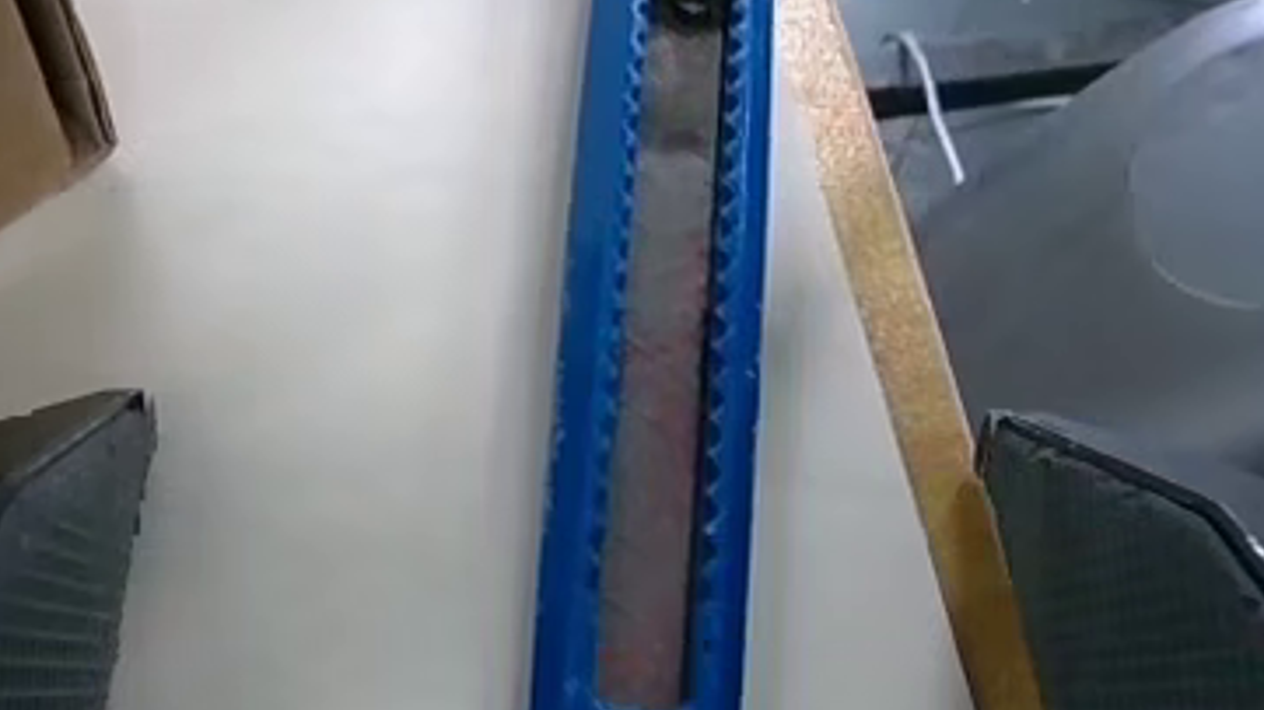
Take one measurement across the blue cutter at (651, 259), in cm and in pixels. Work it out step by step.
Physical size ≈ 1.5 cm
Edge pixels: (569, 254), (762, 266)
Size in the image = √((762 − 569)² + (266 − 254)²) = 193 px
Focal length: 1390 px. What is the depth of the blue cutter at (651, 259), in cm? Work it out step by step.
Depth = focal length × physical size ÷ size in the image = 1390 × 1.5 ÷ 193 = 10.8 cm
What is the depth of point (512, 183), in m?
0.118
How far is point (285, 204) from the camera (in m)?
0.115
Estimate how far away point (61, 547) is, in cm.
8.0
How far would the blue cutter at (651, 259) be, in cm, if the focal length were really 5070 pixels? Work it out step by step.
Depth = focal length × physical size ÷ size in the image = 5070 × 1.5 ÷ 193 = 39.4 cm
